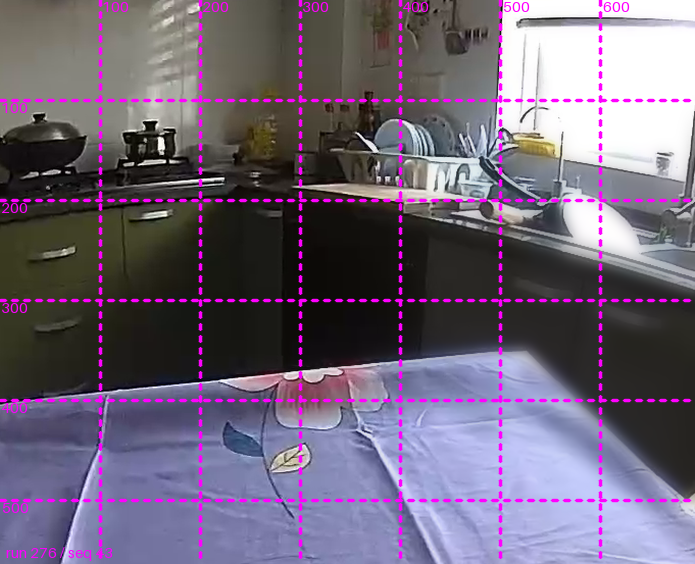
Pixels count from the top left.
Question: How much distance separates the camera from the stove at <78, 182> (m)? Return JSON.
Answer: {"estimate_m": 1.94}

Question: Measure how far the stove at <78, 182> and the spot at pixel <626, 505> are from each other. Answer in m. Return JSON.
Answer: {"estimate_m": 1.94}

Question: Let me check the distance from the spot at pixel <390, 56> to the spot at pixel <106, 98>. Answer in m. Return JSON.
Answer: {"estimate_m": 1.05}

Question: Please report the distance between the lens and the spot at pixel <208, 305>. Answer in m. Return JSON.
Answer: {"estimate_m": 2.06}

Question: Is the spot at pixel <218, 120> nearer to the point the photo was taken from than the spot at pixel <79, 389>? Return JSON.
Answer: {"estimate": false}

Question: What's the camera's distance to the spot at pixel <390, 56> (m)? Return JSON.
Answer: {"estimate_m": 2.19}

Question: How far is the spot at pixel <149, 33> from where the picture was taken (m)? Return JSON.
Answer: {"estimate_m": 2.24}

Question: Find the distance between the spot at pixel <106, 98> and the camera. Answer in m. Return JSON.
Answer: {"estimate_m": 2.18}

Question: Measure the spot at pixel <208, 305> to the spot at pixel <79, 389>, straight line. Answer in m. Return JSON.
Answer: {"estimate_m": 0.51}

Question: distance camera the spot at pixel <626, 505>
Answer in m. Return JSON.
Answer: {"estimate_m": 0.44}

